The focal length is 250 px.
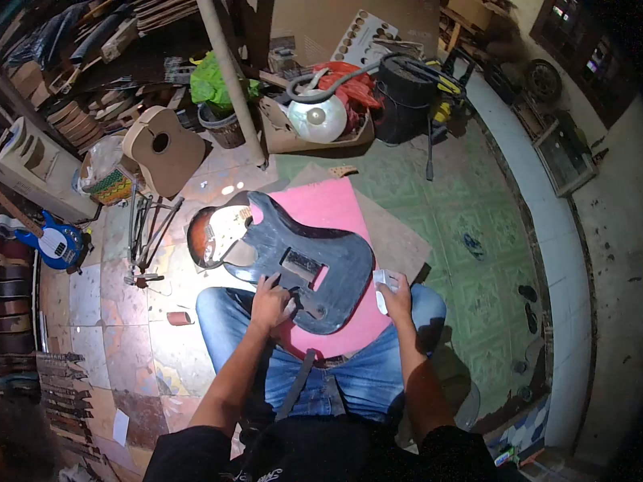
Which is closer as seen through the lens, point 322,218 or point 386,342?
point 386,342

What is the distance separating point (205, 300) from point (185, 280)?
0.631 meters

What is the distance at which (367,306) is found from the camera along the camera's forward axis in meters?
0.682

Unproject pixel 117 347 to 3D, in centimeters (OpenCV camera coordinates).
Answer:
(-109.3, 57.6, 89.8)

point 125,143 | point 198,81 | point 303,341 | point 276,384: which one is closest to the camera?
point 276,384

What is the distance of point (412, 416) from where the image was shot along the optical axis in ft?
1.493

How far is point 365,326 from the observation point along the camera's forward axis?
2.217 ft

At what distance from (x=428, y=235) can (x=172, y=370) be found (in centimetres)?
146.2

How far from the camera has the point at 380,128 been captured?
1293 mm

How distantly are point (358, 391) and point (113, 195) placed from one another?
1.571 metres

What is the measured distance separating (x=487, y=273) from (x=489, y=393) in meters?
0.699

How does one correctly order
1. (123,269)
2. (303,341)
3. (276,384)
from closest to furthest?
(276,384) → (303,341) → (123,269)

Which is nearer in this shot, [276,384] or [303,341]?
[276,384]

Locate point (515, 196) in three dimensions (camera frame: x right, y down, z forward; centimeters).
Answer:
(132.2, -31.1, 126.8)

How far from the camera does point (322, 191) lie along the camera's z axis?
789 millimetres

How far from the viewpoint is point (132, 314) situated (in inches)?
38.44

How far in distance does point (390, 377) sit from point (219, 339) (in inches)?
16.22

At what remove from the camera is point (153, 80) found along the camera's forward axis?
872 mm

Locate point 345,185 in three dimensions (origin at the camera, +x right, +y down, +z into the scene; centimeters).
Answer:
(8.0, -18.2, 79.8)

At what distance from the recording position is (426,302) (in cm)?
63.0

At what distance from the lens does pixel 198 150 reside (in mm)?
1188

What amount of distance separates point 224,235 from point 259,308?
0.648m

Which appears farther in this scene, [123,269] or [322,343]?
[123,269]
